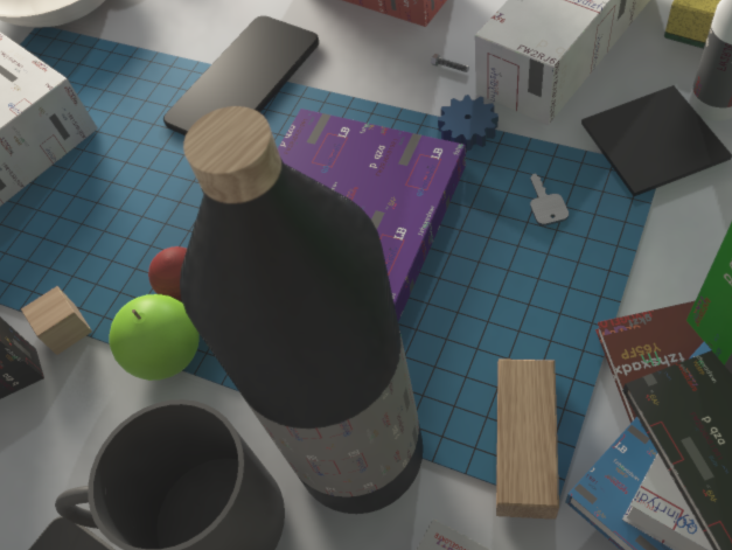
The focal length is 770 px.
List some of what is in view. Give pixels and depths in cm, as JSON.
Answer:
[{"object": "phone", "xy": [245, 71], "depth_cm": 72.8}, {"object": "mug", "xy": [181, 495], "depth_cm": 52.2}, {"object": "block", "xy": [527, 439], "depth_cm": 48.1}]

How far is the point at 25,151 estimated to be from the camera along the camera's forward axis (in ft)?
2.23

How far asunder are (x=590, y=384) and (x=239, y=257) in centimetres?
32.5

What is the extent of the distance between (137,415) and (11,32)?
1.814 feet

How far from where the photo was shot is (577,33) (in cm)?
62.0

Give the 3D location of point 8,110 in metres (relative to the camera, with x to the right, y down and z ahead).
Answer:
(-0.300, -0.138, 0.661)

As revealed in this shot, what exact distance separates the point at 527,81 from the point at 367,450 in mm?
364

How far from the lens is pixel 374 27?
29.68 inches

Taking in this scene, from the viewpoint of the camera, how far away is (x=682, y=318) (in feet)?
1.74

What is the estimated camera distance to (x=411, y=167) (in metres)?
0.62

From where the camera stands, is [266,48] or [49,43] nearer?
[266,48]

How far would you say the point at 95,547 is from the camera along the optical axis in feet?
1.66

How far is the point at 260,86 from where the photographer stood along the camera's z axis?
715 mm

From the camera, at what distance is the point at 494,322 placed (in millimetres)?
561

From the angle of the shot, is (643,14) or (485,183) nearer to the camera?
(485,183)

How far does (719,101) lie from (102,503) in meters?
0.55

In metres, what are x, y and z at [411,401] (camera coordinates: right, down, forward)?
(0.026, 0.073, 0.439)

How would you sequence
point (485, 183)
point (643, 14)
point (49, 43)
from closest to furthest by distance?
point (485, 183), point (643, 14), point (49, 43)
